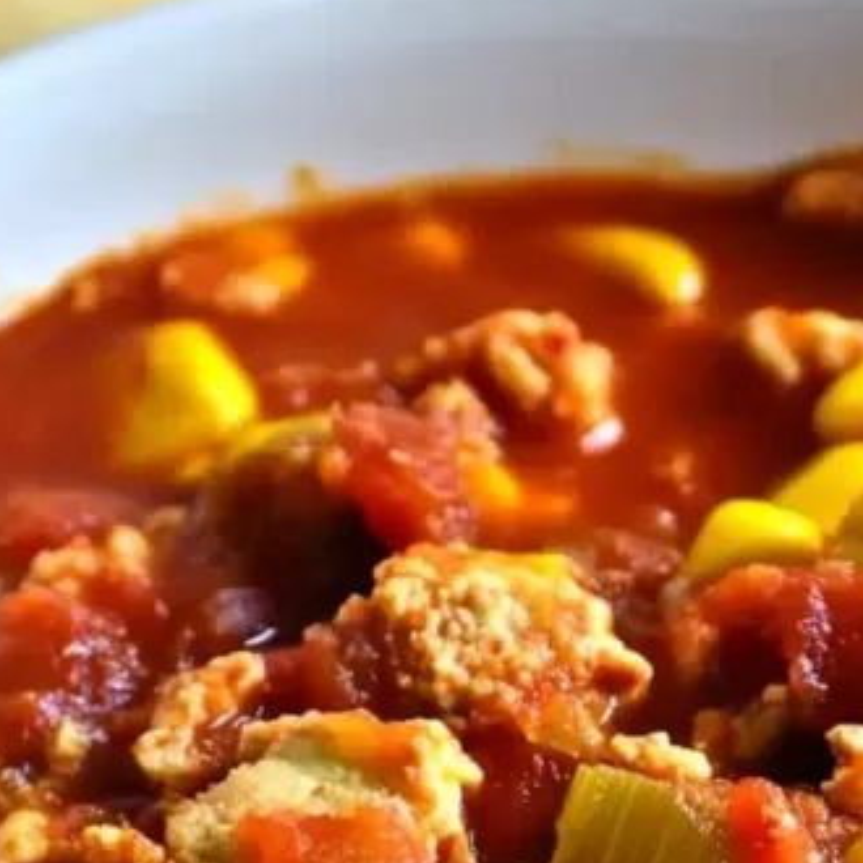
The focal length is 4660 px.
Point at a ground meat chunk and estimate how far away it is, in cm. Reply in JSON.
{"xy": [498, 642], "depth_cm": 26.4}
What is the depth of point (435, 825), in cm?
25.4
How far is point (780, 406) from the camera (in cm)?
29.7
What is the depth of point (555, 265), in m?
0.307
